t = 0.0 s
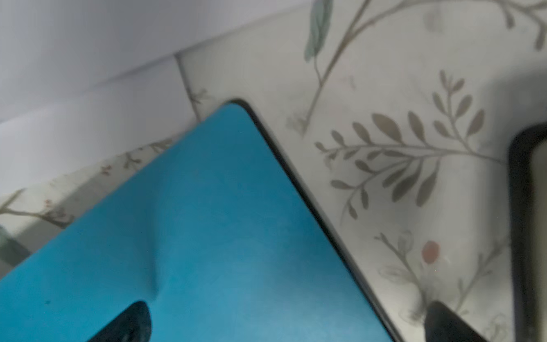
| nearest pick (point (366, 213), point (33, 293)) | point (366, 213) |
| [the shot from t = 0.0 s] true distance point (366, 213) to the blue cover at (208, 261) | 5.9 cm |
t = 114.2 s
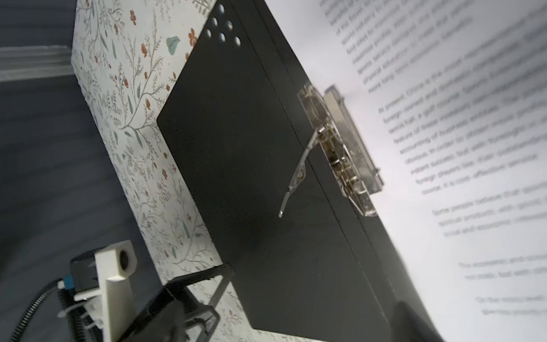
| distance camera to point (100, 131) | 65.9 cm |
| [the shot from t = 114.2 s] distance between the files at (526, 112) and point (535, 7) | 4.0 cm |
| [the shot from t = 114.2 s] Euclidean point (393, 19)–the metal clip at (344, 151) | 8.2 cm |
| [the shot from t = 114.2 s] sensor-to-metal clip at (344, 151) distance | 19.1 cm |
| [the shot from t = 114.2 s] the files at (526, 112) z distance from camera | 11.5 cm |
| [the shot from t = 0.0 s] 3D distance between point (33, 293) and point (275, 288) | 9.7 cm |
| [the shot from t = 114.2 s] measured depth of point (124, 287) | 29.4 cm |
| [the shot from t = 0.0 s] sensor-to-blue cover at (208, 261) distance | 10.4 cm |
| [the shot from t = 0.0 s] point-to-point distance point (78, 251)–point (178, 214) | 4.3 cm |
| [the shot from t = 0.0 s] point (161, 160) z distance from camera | 10.0 cm |
